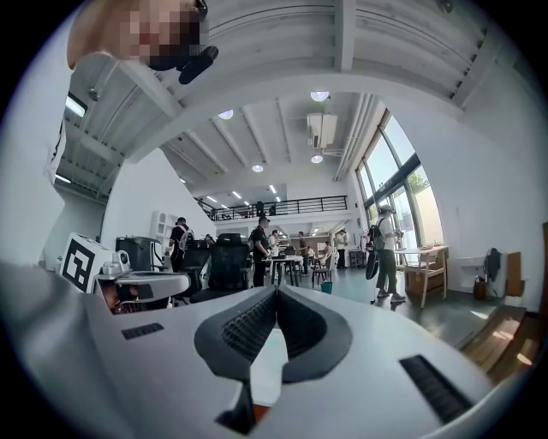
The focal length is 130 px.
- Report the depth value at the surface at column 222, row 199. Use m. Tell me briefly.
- I'd say 8.35 m.
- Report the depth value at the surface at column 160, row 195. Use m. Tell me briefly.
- I'd say 3.00 m.
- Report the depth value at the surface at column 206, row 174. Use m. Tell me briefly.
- I'd say 8.04 m.
